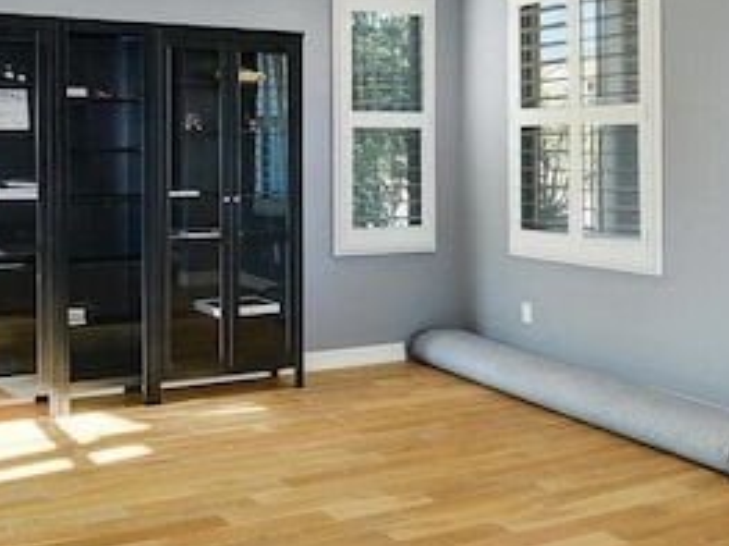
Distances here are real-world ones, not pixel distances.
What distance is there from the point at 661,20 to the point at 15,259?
338 cm

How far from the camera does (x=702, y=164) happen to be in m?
4.84

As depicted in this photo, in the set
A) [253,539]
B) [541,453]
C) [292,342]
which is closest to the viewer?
[253,539]

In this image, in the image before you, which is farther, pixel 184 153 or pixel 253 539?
pixel 184 153

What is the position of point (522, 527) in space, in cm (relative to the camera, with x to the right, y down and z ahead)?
(54, 87, 363)

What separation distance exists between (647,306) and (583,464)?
1.16 meters

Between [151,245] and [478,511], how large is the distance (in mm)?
2180

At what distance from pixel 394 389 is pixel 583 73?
200 centimetres

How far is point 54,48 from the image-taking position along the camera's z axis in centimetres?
461

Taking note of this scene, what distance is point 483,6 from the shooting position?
19.9 ft

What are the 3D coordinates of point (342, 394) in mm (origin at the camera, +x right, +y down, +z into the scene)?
(-131, 634, 5380)

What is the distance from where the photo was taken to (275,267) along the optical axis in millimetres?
5445

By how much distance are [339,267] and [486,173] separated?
3.61ft

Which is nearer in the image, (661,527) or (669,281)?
(661,527)

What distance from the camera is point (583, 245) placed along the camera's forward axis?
5.53 m

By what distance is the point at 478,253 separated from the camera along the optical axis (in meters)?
6.32

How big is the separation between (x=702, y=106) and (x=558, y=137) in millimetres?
980

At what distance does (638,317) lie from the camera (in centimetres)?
523

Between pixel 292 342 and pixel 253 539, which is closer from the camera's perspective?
pixel 253 539

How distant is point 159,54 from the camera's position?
4.91m

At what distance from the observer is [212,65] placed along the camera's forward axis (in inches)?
202

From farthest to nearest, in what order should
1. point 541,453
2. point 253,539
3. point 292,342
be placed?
point 292,342
point 541,453
point 253,539

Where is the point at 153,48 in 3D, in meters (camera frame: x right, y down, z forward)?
(-1.08, -1.15, 4.89)
